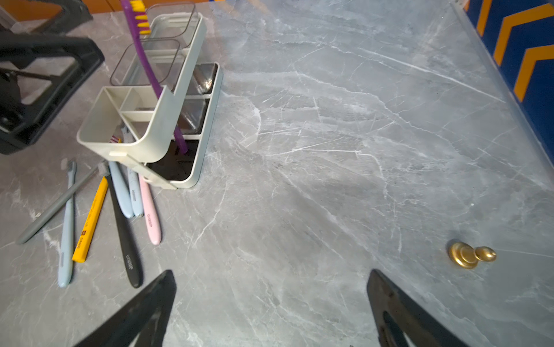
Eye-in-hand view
[request] Camera-wise, the spot at pixel x=170, y=190 or the brass pawn at x=470, y=254, which is closer?
[reply] The brass pawn at x=470, y=254 is closer to the camera.
[request] Quick one: depth of the spot at pixel x=455, y=79?
[reply] I'd estimate 315 mm.
[request] Tell me if the spot at pixel x=499, y=98 is beyond 600 mm from the camera. (yes/no)
[reply] no
[request] does the spot at pixel x=373, y=226 sit further than 130 mm away from the lens
(yes/no)
[reply] yes
[request] what depth is the spot at pixel x=474, y=304 at
[reply] It's 201 mm away.
